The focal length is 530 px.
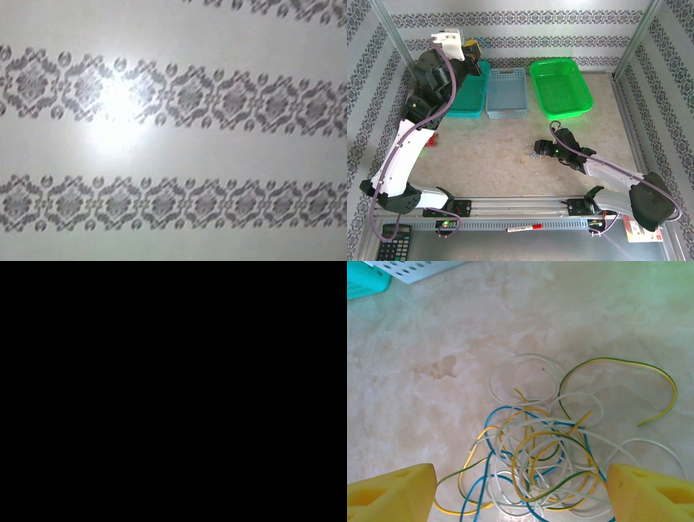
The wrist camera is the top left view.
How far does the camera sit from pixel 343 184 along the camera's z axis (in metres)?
0.76

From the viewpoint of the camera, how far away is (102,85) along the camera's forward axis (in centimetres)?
54.8

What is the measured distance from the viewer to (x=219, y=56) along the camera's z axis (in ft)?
1.96

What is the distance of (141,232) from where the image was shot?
641 mm

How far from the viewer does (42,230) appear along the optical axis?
1.900 feet

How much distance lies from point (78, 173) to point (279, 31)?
0.27 metres

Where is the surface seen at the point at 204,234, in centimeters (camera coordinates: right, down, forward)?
(3.9, 13.6, 68.6)

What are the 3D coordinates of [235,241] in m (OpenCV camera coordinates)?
(0.081, 0.150, 0.714)

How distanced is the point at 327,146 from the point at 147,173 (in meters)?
0.25

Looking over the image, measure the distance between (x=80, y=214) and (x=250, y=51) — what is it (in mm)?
265

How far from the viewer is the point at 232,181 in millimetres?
672

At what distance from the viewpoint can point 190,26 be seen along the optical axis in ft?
1.87

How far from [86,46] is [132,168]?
152mm

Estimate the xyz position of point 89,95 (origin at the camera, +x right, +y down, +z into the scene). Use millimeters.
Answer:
(-88, -36, 546)

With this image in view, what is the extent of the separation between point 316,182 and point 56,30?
1.357 feet

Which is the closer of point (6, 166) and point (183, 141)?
point (6, 166)

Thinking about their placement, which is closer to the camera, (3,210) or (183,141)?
(3,210)

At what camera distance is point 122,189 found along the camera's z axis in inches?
23.88

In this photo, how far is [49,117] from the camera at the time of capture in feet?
1.75

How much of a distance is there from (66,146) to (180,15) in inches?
7.08
